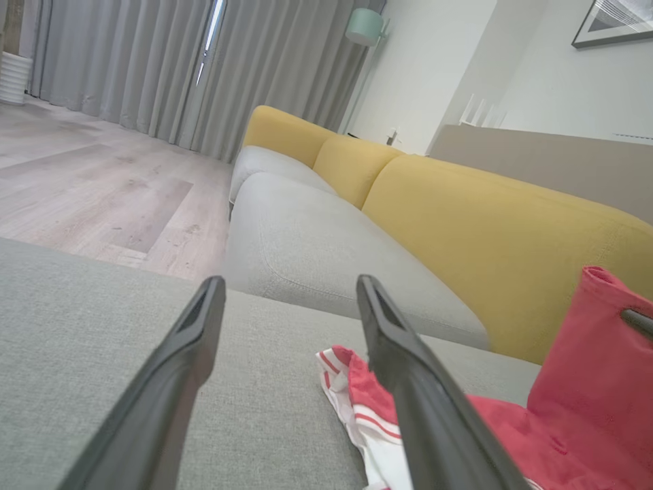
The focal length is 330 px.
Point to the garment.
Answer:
(601, 354)

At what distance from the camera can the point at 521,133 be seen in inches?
54.32

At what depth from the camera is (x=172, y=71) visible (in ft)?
10.071

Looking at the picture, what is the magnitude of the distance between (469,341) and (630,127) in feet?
3.677

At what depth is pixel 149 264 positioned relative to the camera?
1047 millimetres

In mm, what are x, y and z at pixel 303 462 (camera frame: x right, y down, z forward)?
(-14, 141, 207)

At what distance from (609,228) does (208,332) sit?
0.864m

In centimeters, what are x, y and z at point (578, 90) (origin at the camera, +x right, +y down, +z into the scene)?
(105.3, -64.6, 149.8)

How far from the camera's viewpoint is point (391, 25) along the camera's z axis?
120.19 inches

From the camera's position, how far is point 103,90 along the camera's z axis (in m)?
2.969

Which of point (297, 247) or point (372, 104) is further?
point (372, 104)

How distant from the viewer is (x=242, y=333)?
0.311m

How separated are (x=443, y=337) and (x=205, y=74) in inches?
132.93

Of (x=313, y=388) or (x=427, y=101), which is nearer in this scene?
(x=313, y=388)

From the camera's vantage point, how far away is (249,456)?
19.4cm

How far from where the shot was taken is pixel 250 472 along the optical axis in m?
0.186

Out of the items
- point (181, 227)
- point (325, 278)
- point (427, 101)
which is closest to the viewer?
point (325, 278)

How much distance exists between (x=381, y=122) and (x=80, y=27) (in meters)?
2.816
